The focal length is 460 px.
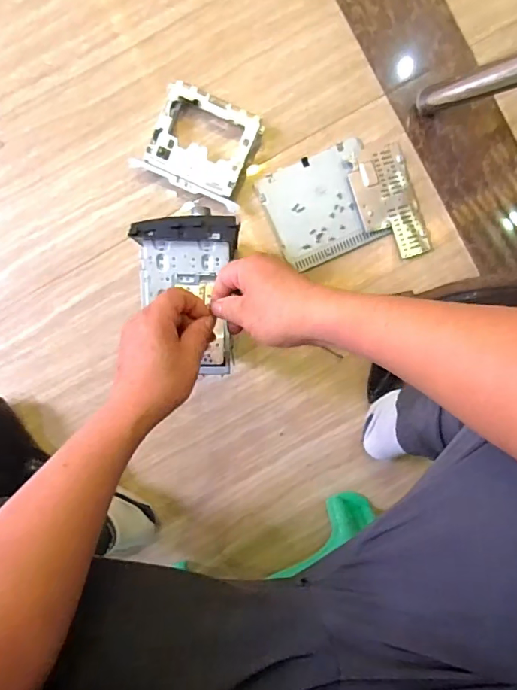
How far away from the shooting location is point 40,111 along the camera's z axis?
2.466ft

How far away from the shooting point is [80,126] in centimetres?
75.1

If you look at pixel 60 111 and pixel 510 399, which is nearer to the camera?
pixel 510 399

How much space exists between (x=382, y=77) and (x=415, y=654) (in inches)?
30.59

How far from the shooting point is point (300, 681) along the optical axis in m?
0.346

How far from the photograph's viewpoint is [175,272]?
54.0 centimetres

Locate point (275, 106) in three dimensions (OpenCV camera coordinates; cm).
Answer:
(2.8, -36.3, 73.5)

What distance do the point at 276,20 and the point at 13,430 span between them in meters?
0.739

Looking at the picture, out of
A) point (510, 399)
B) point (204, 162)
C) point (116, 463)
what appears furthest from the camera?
point (204, 162)

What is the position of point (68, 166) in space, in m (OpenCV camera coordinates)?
(-0.295, -0.274, 0.753)

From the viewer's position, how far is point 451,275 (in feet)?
2.414

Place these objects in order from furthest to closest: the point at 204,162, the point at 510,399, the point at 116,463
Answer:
1. the point at 204,162
2. the point at 116,463
3. the point at 510,399

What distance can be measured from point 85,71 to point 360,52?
1.396 feet

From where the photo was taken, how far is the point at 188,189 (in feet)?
2.346

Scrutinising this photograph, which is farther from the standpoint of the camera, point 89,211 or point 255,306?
point 89,211

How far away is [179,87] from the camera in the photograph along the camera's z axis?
713 mm

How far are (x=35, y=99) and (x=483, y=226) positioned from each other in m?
0.730

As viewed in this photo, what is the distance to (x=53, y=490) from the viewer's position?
316 millimetres

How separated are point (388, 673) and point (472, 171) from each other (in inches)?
27.90

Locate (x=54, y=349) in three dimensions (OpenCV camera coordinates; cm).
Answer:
(-32.2, 1.1, 74.0)

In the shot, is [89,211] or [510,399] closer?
[510,399]

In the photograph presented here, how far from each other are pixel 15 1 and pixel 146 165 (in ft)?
1.054

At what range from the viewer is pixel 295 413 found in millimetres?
737
